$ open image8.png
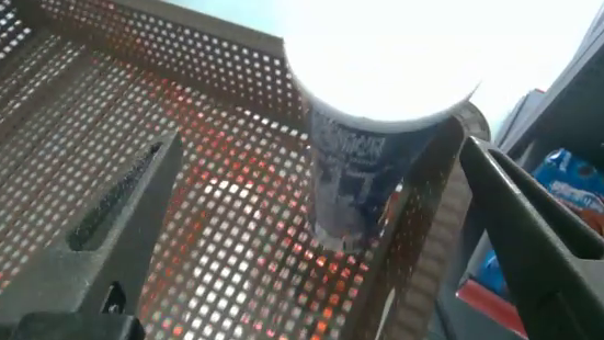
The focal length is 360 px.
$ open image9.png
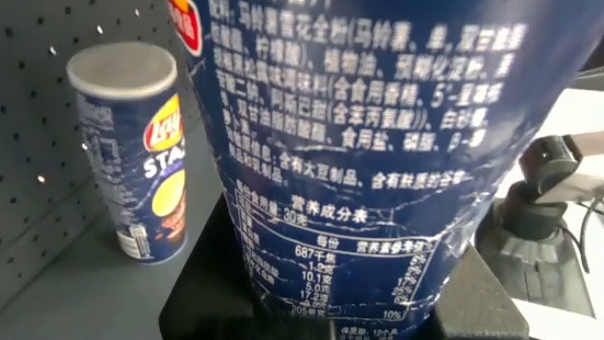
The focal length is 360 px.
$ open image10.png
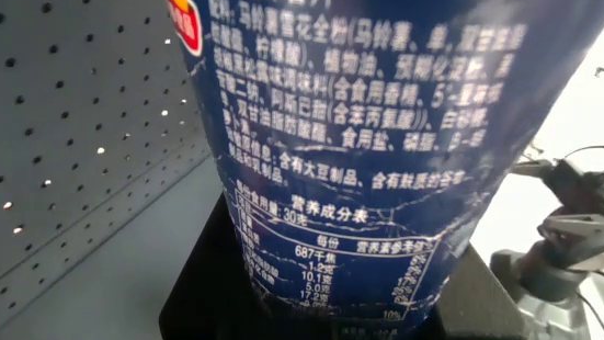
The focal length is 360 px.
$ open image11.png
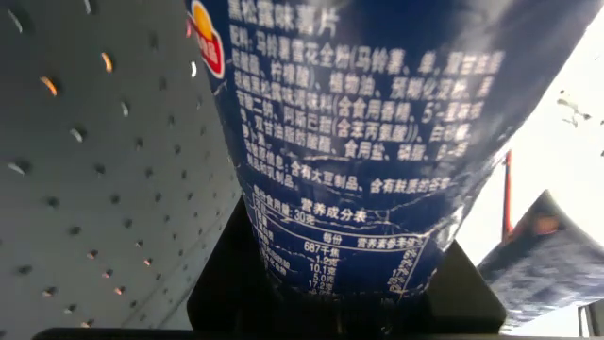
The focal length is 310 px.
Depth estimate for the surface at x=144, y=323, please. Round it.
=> About 25 cm.
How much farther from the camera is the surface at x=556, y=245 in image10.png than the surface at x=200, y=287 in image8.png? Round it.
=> 21 cm.
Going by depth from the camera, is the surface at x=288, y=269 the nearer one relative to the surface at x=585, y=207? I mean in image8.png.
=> Yes.
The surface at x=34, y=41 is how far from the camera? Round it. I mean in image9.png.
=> About 24 cm.
